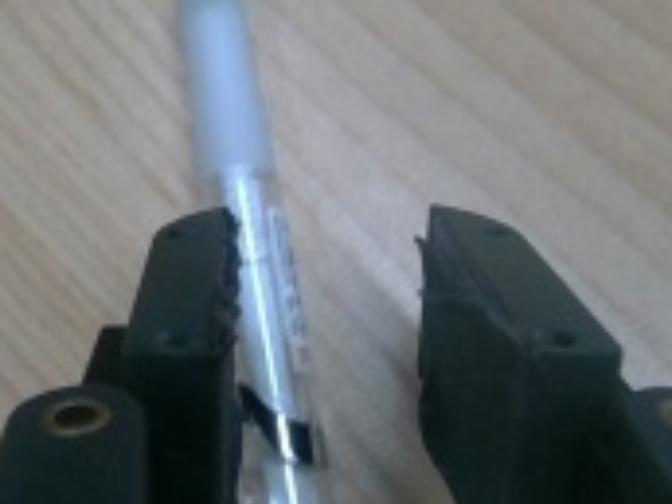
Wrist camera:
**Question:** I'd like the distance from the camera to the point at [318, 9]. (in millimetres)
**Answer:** 144

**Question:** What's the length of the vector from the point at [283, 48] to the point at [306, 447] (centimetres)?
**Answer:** 6.7

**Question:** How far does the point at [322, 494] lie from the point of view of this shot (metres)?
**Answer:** 0.109

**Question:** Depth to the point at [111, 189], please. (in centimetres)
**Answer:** 13.2

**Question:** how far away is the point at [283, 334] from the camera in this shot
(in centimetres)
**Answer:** 11.5

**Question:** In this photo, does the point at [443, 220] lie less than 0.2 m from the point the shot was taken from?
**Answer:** Yes

